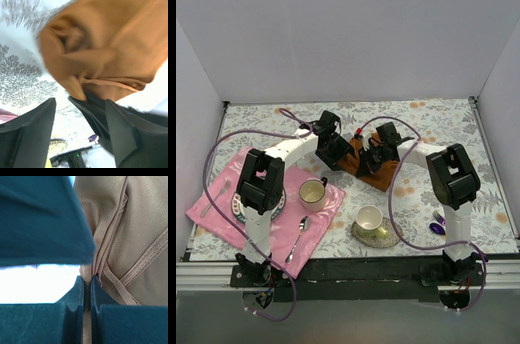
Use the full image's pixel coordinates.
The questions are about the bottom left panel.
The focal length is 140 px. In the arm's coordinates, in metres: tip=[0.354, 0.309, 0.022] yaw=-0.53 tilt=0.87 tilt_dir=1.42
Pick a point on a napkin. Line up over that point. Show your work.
Napkin: pixel (152, 214)
Going straight down, the gripper lands at: (91, 277)
Offset right in the picture: about 0.062 m
Offset up in the picture: about 0.062 m
Picture right, in the arm's axes = (cos(yaw), sin(yaw)) = (cos(-0.53), sin(-0.53)) = (0.863, -0.506)
Picture up, in the arm's axes = (-sin(yaw), cos(yaw)) = (0.506, 0.863)
Move = offset right * picture right + offset up * picture up = 0.062 * (0.863, -0.506) + 0.062 * (0.506, 0.863) = (0.085, 0.022) m
New position = tip + move = (0.354, 0.309) + (0.085, 0.022) = (0.439, 0.331) m
Distance to move = sqrt(0.085^2 + 0.022^2) = 0.088 m
Lined up already (within 0.02 m)? 0.088 >= 0.02, so no
